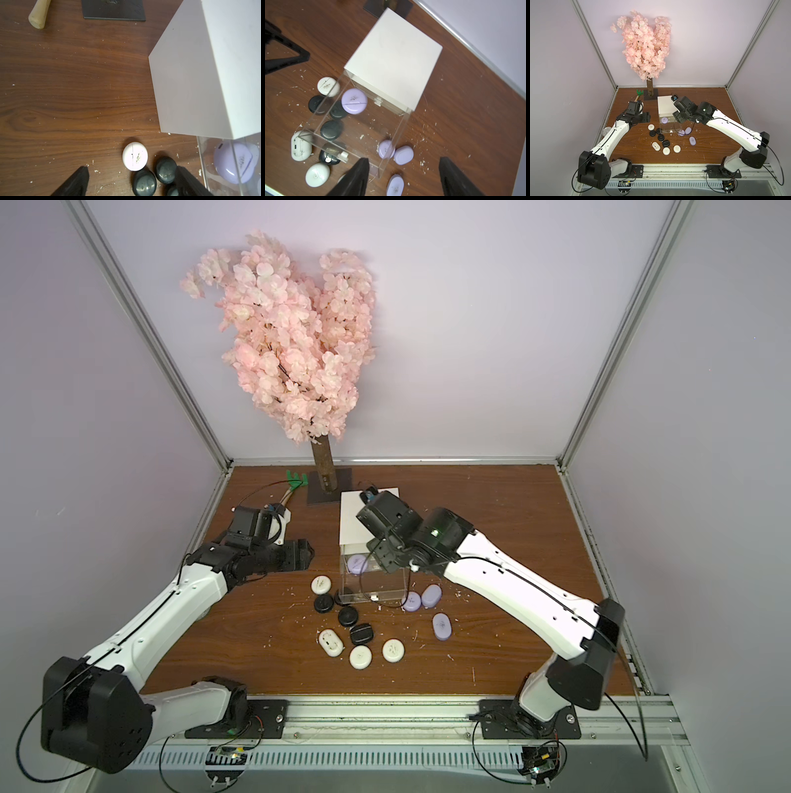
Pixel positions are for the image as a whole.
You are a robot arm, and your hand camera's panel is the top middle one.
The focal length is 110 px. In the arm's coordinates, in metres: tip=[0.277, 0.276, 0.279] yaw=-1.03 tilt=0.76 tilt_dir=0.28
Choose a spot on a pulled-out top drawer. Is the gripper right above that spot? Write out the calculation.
Pulled-out top drawer: pixel (399, 133)
Going straight down, the gripper lands at: (380, 142)
Error right in the image ≈ 0.058 m
Error up in the image ≈ 0.026 m
Image right, in the arm's axes = (cos(yaw), sin(yaw)) = (cos(-1.03), sin(-1.03)) = (0.515, -0.857)
Image up, in the arm's axes = (-sin(yaw), cos(yaw)) = (0.857, 0.515)
Move = error right × image right + error up × image up = 0.058 × (0.515, -0.857) + 0.026 × (0.857, 0.515) = (0.052, -0.036) m
Goal = tip + move = (0.277, 0.276) + (0.052, -0.036) = (0.329, 0.240) m
Length of the move = √(0.052² + (-0.036)²) = 0.063 m
Lined up (within 0.02 m)? 0.063 ≥ 0.02, so no
